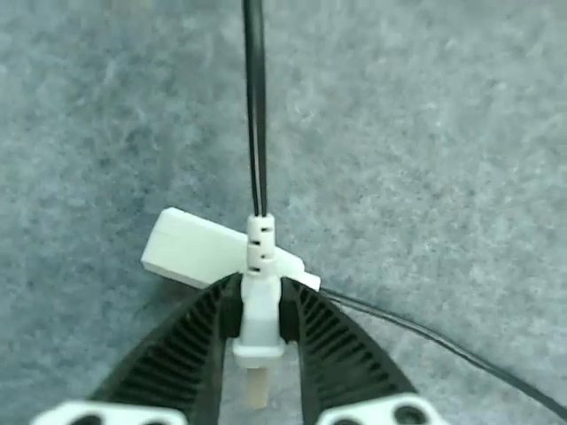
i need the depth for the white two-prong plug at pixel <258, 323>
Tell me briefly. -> I'd estimate 4.5 in.
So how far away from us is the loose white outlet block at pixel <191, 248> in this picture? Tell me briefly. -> About 5.6 in from the camera.
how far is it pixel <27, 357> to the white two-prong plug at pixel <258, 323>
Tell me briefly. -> I get 3.4 in.
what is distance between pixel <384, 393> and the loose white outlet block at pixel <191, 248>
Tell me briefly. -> Around 3.4 in.
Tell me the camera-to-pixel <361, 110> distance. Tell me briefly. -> Roughly 6.5 in.
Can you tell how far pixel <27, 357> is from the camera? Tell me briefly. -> 5.4 in from the camera.
